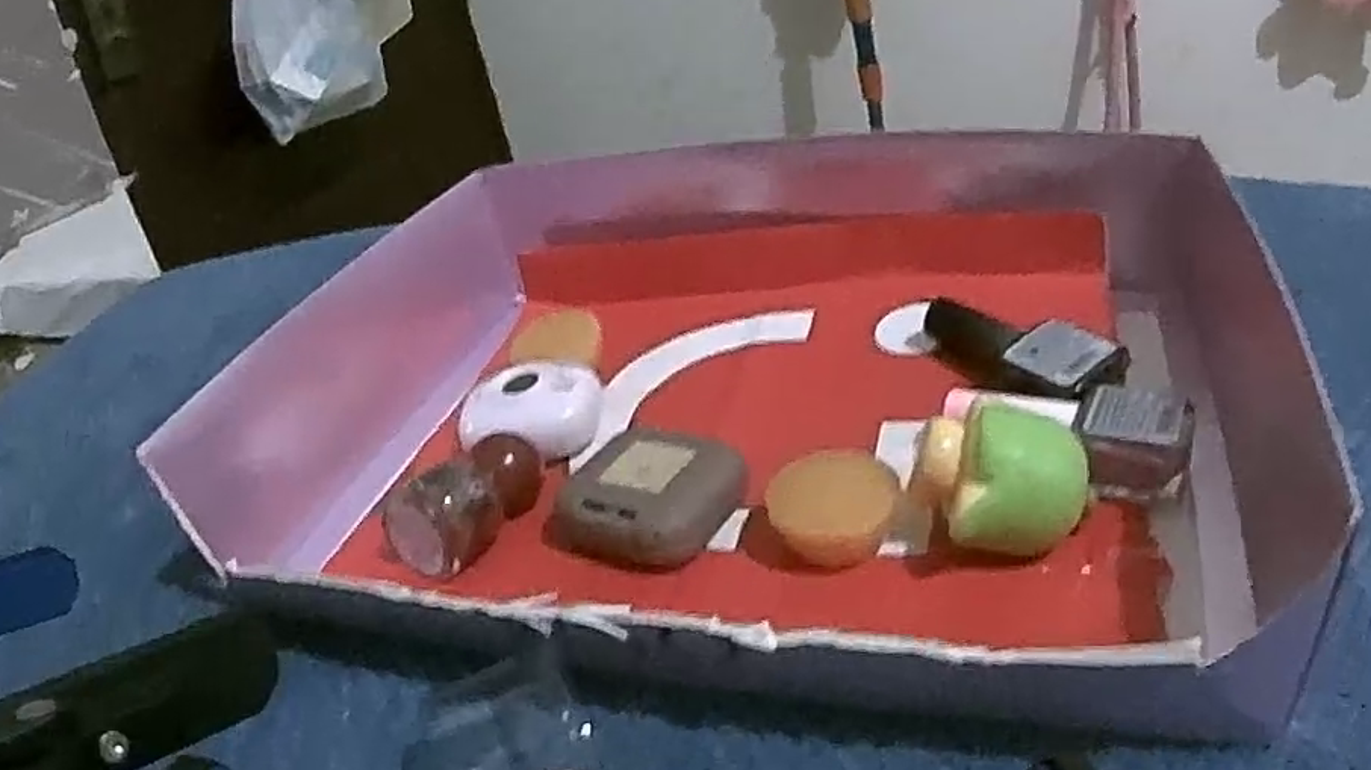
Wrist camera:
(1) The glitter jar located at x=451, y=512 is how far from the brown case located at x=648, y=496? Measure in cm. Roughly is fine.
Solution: 6
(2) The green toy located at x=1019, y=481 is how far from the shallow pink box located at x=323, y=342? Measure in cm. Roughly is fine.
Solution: 25
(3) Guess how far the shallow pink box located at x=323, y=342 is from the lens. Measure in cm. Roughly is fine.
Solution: 33
